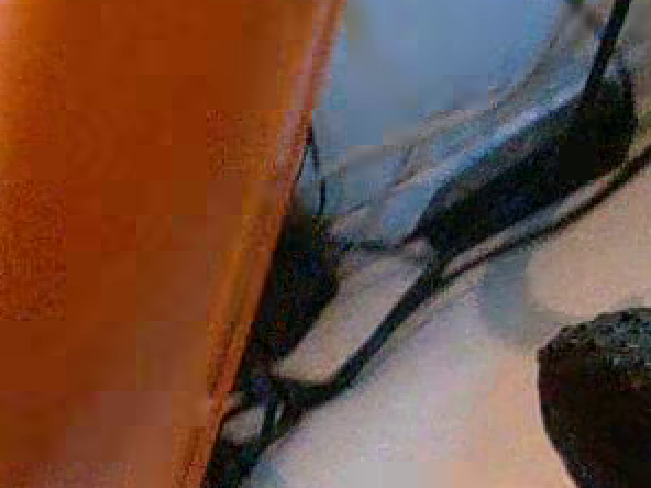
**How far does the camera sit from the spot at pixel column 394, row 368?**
502mm.

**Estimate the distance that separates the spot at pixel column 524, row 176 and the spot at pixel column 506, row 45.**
81mm.

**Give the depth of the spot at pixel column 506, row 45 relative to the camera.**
538mm.

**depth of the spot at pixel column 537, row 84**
542mm.

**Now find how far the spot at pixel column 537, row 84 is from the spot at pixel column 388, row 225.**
164mm.

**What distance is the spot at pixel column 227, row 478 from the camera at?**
516mm.

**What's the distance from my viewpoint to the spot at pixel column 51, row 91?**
66mm.

